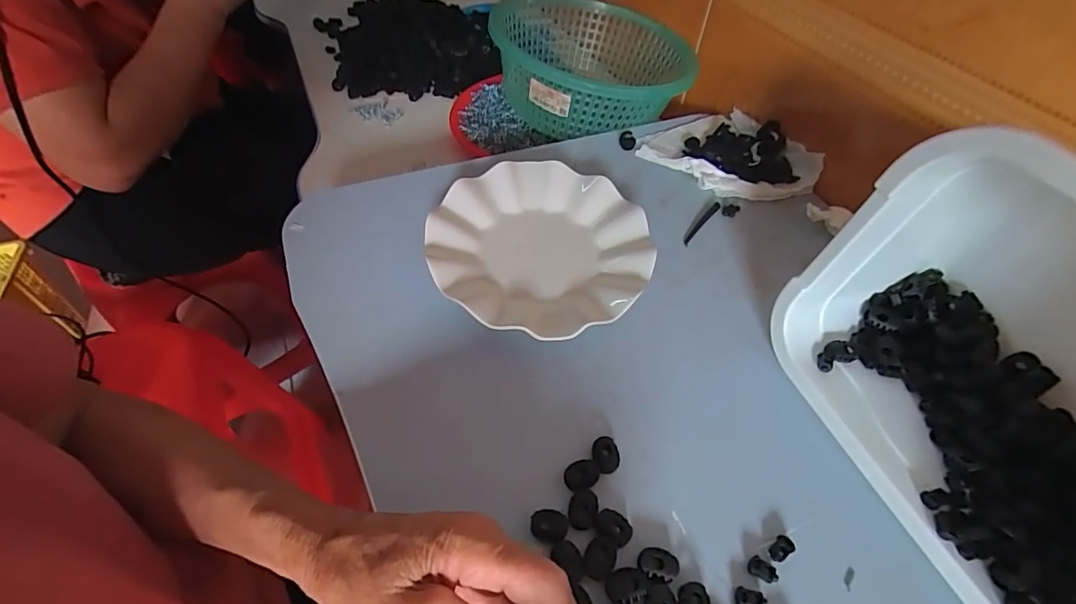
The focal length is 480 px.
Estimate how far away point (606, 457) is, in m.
0.306
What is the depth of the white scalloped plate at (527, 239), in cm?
40.3
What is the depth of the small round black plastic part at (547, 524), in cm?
28.3
